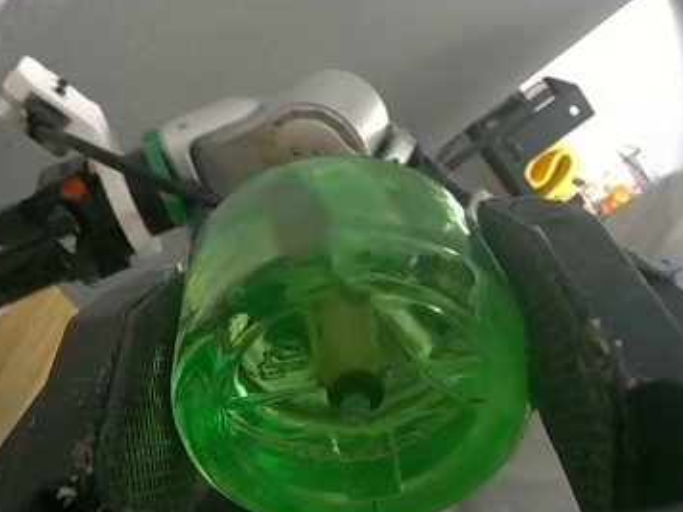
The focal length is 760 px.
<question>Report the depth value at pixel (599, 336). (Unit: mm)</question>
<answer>70 mm</answer>
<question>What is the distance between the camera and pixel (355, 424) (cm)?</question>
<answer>9.5 cm</answer>
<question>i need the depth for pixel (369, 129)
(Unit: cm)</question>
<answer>33.7 cm</answer>
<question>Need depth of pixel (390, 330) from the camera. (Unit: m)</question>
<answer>0.090 m</answer>
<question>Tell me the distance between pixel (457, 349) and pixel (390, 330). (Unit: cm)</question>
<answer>0.8 cm</answer>
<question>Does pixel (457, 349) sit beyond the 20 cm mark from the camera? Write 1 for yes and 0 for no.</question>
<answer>0</answer>
